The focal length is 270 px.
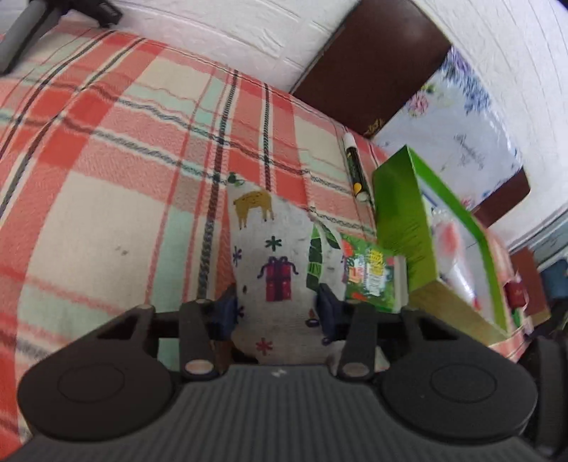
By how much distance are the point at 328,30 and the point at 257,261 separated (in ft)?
1.203

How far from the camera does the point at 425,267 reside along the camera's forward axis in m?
0.202

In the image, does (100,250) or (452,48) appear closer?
(100,250)

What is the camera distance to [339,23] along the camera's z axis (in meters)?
0.297

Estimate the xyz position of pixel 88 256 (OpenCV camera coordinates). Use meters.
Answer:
(-0.109, 0.016, 0.125)

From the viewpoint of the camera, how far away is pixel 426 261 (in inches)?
8.03

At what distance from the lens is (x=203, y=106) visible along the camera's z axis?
0.813 feet

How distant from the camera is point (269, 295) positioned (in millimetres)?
131

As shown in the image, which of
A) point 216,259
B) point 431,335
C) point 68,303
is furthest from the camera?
point 216,259

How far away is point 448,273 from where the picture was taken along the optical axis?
245 mm

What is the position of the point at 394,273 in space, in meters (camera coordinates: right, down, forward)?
(0.107, 0.040, 0.224)

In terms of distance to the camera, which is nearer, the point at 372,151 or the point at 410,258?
the point at 410,258

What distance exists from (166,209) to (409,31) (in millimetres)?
414

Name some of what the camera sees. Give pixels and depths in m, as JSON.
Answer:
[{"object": "white printed drawstring pouch", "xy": [279, 263], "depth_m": 0.134}, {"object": "small green printed box", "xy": [370, 276], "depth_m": 0.209}, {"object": "dark brown board", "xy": [372, 66], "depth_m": 0.341}, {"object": "black marker", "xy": [353, 167], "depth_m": 0.329}, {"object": "open green carton", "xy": [400, 216], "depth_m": 0.264}, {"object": "floral-printed panel", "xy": [458, 132], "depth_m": 0.431}]

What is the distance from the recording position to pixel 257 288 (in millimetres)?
132

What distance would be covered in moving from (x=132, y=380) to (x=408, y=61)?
1.569 feet

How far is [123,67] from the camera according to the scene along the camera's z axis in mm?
213

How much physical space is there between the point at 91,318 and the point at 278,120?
0.288 meters
